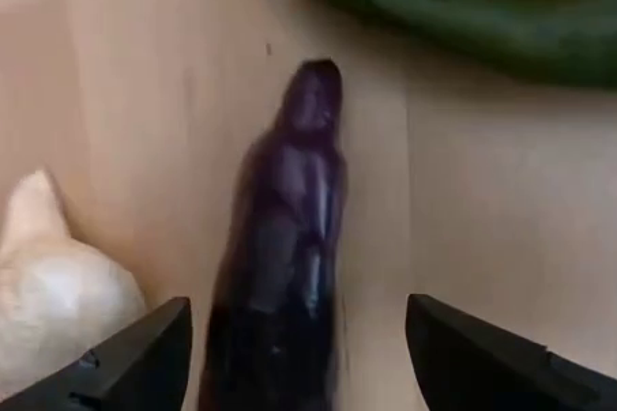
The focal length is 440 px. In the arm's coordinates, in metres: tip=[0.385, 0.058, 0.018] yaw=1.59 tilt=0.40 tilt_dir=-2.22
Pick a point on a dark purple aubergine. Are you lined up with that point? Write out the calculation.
Dark purple aubergine: pixel (281, 272)
Going straight down, the gripper lands at: (296, 320)
Offset right in the picture: about -0.002 m
Offset up in the picture: about 0.013 m
Picture right, in the arm's axes = (cos(yaw), sin(yaw)) = (cos(1.59), sin(1.59)) = (-0.019, 1.000)
Picture up, in the arm's axes = (-sin(yaw), cos(yaw)) = (-1.000, -0.019)
Move = offset right * picture right + offset up * picture up = -0.002 * (-0.019, 1.000) + 0.013 * (-1.000, -0.019) = (-0.013, -0.002) m
New position = tip + move = (0.385, 0.058) + (-0.013, -0.002) = (0.372, 0.056) m
Length of the move = sqrt((-0.013)^2 + (-0.002)^2) = 0.013 m
Lined up (within 0.02 m)? 0.013 < 0.02, so yes
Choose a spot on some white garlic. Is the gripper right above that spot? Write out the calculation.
White garlic: pixel (41, 300)
Going straight down, the gripper lands at: (296, 320)
Offset right in the picture: about -0.057 m
Offset up in the picture: about 0.006 m
Picture right, in the arm's axes = (cos(yaw), sin(yaw)) = (cos(1.59), sin(1.59)) = (-0.019, 1.000)
Picture up, in the arm's axes = (-sin(yaw), cos(yaw)) = (-1.000, -0.019)
Move = offset right * picture right + offset up * picture up = -0.057 * (-0.019, 1.000) + 0.006 * (-1.000, -0.019) = (-0.005, -0.057) m
New position = tip + move = (0.385, 0.058) + (-0.005, -0.057) = (0.380, 0.001) m
Length of the move = sqrt((-0.005)^2 + (-0.057)^2) = 0.057 m
Lined up (within 0.02 m)? 0.057 >= 0.02, so no
